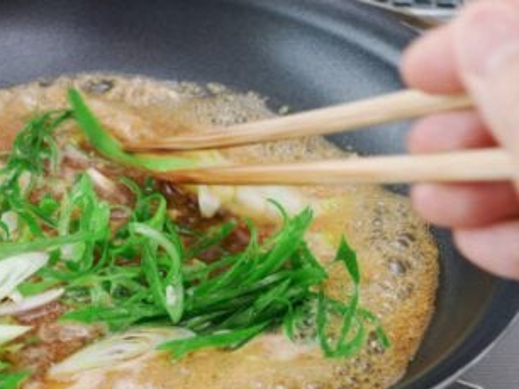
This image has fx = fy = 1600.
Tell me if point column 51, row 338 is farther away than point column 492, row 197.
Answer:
yes
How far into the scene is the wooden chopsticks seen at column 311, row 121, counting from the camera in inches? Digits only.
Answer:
19
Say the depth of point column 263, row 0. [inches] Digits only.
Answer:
25
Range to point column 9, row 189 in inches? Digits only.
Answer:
23
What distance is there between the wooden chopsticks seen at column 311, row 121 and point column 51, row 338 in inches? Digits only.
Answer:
5
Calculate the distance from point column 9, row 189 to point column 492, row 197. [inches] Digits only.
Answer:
8
